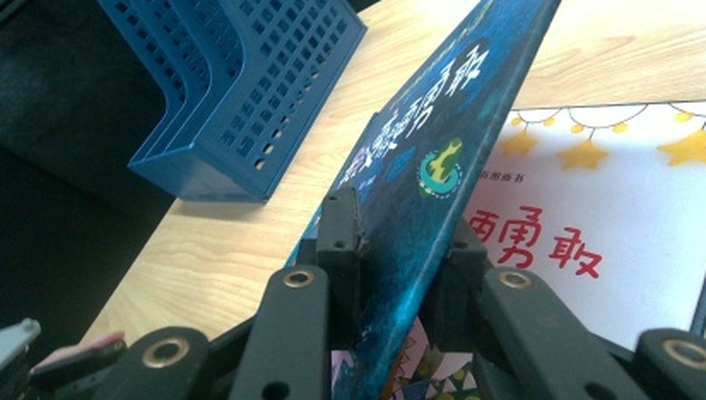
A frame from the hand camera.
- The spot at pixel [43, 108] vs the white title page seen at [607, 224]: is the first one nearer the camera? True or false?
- False.
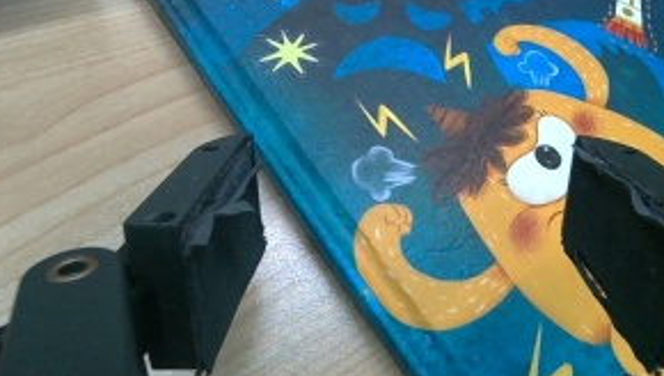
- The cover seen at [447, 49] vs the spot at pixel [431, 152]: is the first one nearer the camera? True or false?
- False.
